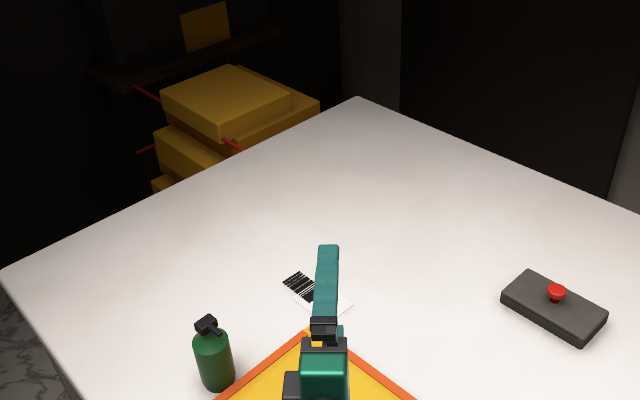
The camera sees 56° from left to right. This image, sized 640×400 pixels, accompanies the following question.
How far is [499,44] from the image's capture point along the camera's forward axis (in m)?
2.510

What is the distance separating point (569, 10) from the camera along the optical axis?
2.224 meters

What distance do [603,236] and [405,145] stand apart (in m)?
0.593

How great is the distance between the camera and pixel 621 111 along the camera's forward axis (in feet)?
7.366

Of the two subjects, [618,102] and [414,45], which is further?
[414,45]

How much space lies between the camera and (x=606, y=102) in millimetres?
2273

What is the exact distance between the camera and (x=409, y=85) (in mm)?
3000

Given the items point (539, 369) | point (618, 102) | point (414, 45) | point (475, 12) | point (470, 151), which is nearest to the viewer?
point (539, 369)

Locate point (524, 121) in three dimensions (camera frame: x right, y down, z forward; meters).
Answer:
(0.872, -0.335, 2.585)

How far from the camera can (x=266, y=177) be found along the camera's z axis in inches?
65.22

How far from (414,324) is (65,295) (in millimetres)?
756

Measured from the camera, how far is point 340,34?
10.890 ft

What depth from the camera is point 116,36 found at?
7.346 ft

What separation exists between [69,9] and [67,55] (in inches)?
6.89

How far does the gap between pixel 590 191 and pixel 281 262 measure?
5.417 ft

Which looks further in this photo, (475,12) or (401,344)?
(475,12)

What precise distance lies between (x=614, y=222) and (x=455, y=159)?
17.24 inches

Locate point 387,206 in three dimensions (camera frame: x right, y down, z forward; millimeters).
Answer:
(169, 16, 1521)

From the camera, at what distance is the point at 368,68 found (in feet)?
10.734

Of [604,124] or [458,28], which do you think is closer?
[604,124]

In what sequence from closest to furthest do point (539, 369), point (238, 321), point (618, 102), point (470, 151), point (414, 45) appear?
point (539, 369) → point (238, 321) → point (470, 151) → point (618, 102) → point (414, 45)

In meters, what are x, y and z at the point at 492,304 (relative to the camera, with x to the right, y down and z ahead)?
(0.352, 0.213, 1.237)

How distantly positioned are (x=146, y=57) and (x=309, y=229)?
4.160 feet
